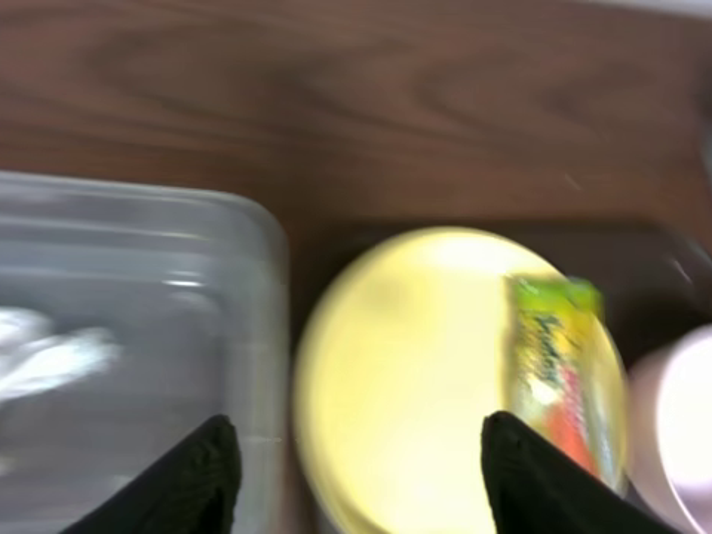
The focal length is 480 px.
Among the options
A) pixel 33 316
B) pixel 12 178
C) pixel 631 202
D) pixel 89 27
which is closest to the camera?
pixel 33 316

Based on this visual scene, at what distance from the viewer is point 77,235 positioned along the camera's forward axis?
25.2 cm

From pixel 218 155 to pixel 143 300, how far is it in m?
0.10

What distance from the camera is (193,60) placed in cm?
29.6

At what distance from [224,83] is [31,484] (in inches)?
9.30

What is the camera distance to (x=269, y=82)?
11.97 inches

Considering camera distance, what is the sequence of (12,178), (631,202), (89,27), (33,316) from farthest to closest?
(631,202), (89,27), (12,178), (33,316)

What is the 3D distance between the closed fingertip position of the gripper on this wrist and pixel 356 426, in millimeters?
164

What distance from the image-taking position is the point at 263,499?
233 mm

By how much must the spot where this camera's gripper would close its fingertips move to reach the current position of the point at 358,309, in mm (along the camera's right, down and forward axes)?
(2, -11, 166)

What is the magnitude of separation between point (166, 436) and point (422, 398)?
5.24 inches

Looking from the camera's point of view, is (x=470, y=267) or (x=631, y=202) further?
(x=631, y=202)

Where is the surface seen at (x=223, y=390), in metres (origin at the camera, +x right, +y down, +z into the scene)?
(-0.068, 0.063, 0.245)

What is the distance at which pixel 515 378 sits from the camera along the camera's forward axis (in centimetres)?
27.2

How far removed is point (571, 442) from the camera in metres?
0.26

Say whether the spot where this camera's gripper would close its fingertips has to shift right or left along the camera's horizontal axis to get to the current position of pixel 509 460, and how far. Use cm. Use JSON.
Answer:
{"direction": "right", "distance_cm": 2.5}

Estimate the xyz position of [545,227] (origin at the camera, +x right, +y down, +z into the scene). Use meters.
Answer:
(0.126, -0.026, 0.320)

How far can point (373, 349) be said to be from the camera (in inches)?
10.47

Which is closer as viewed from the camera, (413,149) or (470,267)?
(470,267)

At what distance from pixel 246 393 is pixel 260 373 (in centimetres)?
1.2

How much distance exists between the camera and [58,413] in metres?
0.23

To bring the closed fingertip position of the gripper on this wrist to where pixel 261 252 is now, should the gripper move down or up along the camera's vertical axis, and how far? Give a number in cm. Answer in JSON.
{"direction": "up", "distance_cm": 4.2}

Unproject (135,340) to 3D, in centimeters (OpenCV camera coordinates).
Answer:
(-11.2, 3.7, 24.3)

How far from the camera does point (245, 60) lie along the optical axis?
30.5 cm

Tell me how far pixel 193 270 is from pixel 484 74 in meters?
0.24

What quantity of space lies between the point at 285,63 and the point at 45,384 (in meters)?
0.23

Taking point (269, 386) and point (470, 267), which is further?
point (470, 267)
